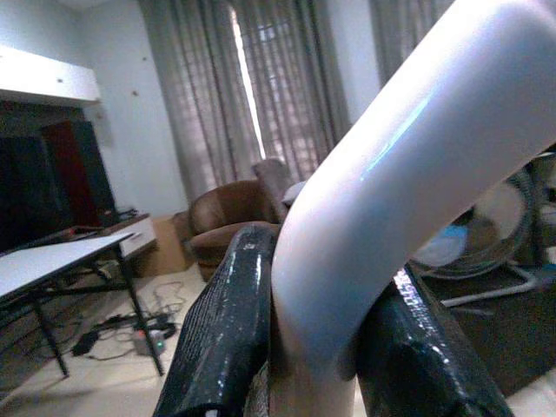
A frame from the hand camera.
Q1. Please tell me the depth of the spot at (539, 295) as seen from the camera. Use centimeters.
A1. Its depth is about 96.4 centimetres.

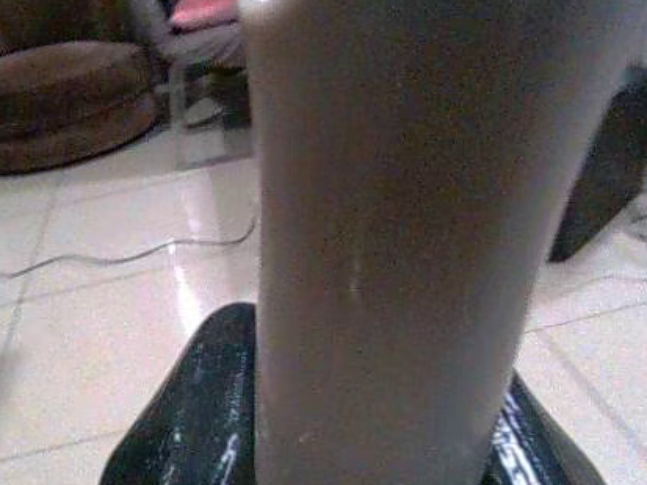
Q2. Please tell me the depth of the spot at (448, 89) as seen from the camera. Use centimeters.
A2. Its depth is about 4.7 centimetres.

